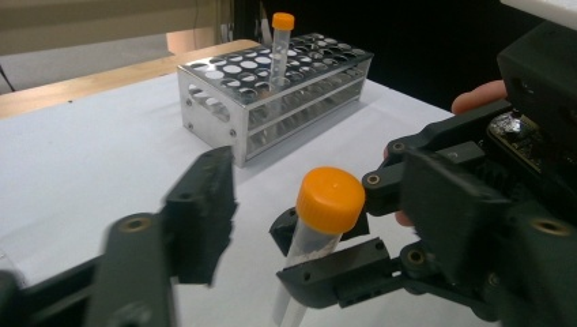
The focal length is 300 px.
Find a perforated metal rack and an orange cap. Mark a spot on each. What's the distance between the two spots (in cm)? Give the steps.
Perforated metal rack: at (242, 113), depth ≈ 26.2 cm
Orange cap: at (331, 194), depth ≈ 7.9 cm
Difference in the image plane ≈ 7.4 cm
Depth difference = 26.2 - 7.9 = 18.3 cm
Straight-line distance = sqrt(difference in the image plane^2 + depth difference^2) = sqrt(7.4^2 + 18.3^2) = 19.7 cm
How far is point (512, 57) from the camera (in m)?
0.09
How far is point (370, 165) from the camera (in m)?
0.34
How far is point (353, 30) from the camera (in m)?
1.13
